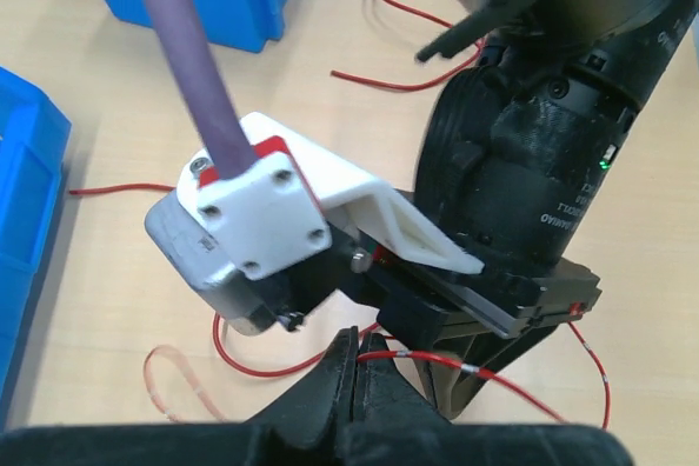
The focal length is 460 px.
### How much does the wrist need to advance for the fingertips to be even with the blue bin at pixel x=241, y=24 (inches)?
~11.4 in.

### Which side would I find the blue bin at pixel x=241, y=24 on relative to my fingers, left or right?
Left.

